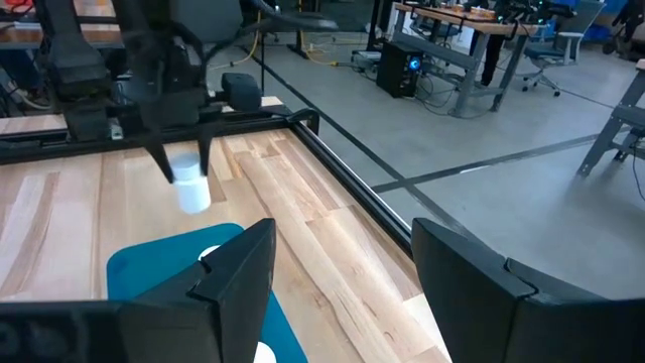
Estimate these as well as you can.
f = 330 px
Can you estimate how wide the white bottle @ (191,182) actually is, in inches?

The physical width of the white bottle @ (191,182) comes out to 1.4 in.

Can u tell how long the white bottle @ (191,182) is
[inches]

The longest visible dimension of the white bottle @ (191,182) is 2.9 in.

How far off is the white bottle @ (191,182) from whoever took this picture, in inches?

The white bottle @ (191,182) is at a depth of 15.0 in.

